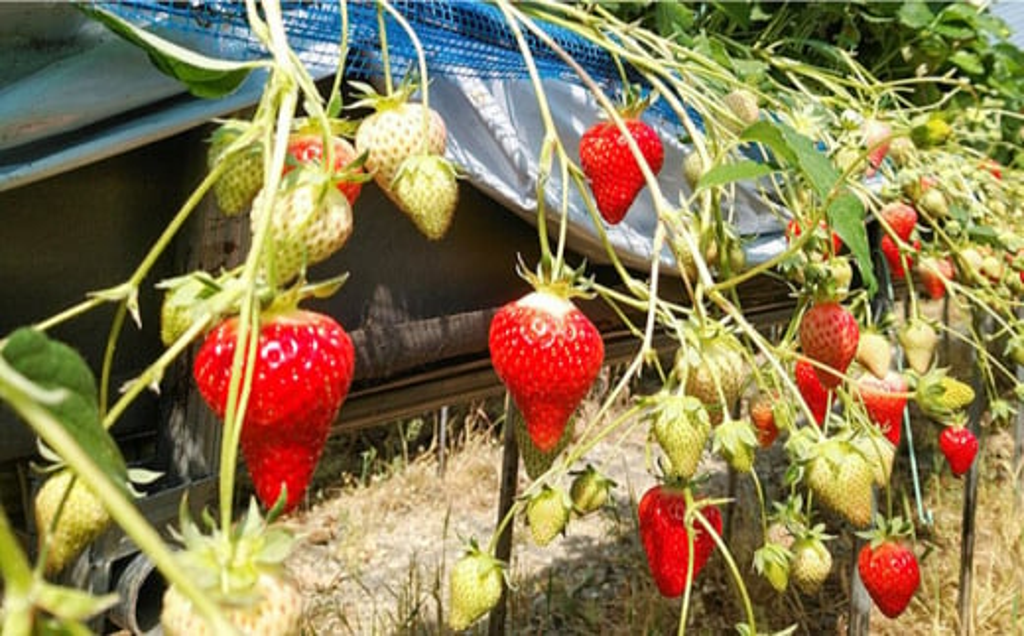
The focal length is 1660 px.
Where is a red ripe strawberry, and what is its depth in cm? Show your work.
Location: (282, 394)
Endpoints: (284, 310), (286, 510)
Apparent size = √((286 - 284)² + (510 - 310)²) = 200 px
True size ≈ 5.5 cm
Distance from the camera = focal length · true size / apparent size = 1660 · 5.5 / 200 = 45.6 cm
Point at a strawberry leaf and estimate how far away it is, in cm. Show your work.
Location: (822, 186)
Endpoints: (768, 121), (877, 284)
Apparent size = √((877 - 768)² + (284 - 121)²) = 196 px
True size ≈ 6.9 cm
Distance from the camera = focal length · true size / apparent size = 1660 · 6.9 / 196 = 58.4 cm
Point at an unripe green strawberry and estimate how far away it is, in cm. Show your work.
Location: (304, 223)
Endpoints: (274, 280), (325, 178)
Apparent size = √((325 - 274)² + (280 - 178)²) = 114 px
True size ≈ 3.1 cm
Distance from the camera = focal length · true size / apparent size = 1660 · 3.1 / 114 = 45.1 cm
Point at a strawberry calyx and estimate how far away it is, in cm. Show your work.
Location: (233, 552)
Endpoints: (180, 554), (290, 552)
Apparent size = √((290 - 180)² + (554 - 552)²) = 110 px
True size ≈ 2.6 cm
Distance from the camera = focal length · true size / apparent size = 1660 · 2.6 / 110 = 39.2 cm
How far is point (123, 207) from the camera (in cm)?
74.4
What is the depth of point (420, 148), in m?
0.56
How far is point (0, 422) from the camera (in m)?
0.71
